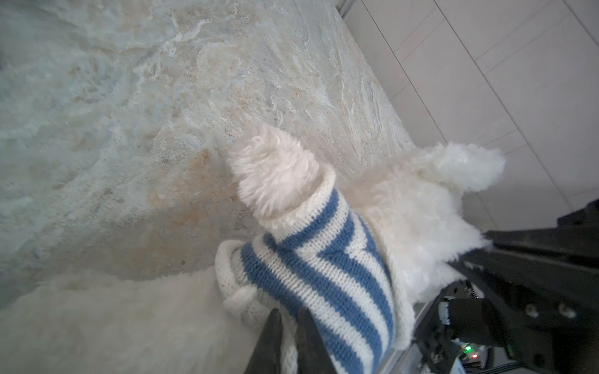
1. how far away is the spot at pixel (89, 129) from the camera in this shot
(in cm)
21.0
2. how far away is the spot at pixel (64, 187) from the camera in this shot
(in cm)
18.6
3. how far away is the spot at pixel (314, 276) from the camera in this shot
(in cm)
9.3
4. how far away is the spot at pixel (160, 62) from the camera in this shot
(in cm)
27.5
5. how far away is the spot at pixel (483, 287) from the camera in this shot
(in cm)
14.6
6. how far away is the spot at pixel (80, 295) from the camera in this shot
(in cm)
16.7
7. What is the distance between the camera and the spot at pixel (185, 210), in cm?
22.8
8. What's the distance between the spot at pixel (483, 287) and the spot at pixel (64, 187), in cm?
34.5
